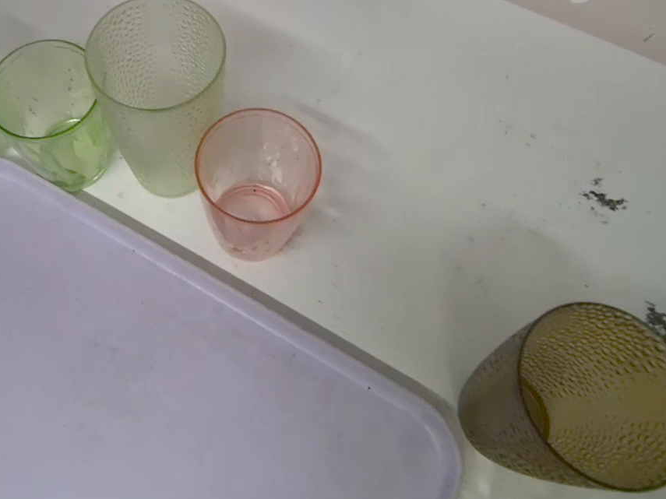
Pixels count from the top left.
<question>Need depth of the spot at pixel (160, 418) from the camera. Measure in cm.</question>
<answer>About 31.0 centimetres.</answer>
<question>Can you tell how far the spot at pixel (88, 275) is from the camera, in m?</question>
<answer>Around 0.331 metres.</answer>
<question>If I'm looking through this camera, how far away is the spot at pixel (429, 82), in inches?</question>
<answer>17.6 inches or so.</answer>
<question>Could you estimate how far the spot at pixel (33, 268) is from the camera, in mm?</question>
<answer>Estimated at 324 millimetres.</answer>
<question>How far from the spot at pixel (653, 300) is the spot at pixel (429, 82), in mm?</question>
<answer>About 207 millimetres.</answer>
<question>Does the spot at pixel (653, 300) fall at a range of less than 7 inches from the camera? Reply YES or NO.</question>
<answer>NO</answer>
